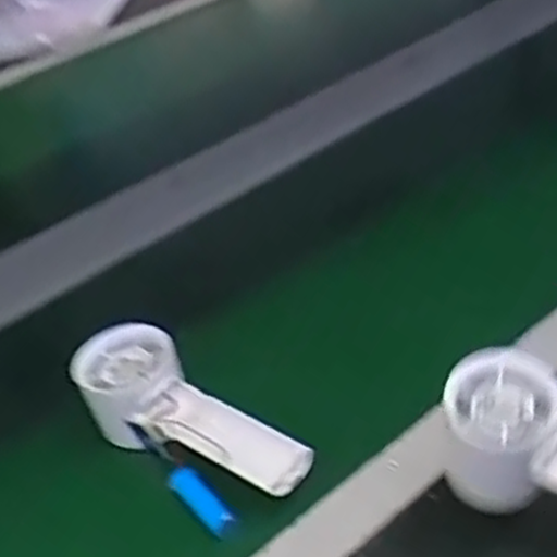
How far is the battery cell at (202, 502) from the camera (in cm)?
48.9
